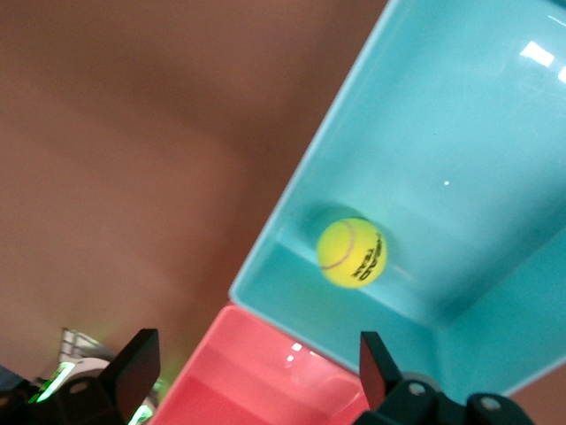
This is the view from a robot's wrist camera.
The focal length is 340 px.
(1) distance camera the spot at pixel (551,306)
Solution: About 11.0 inches
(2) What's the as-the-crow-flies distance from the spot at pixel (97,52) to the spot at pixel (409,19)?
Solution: About 11.7 inches
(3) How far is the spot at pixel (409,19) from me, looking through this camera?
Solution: About 10.4 inches
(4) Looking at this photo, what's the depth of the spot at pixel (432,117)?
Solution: About 11.5 inches
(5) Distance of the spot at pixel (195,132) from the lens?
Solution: About 14.0 inches
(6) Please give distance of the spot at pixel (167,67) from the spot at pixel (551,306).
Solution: About 15.8 inches
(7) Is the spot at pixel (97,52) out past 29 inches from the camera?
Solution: No
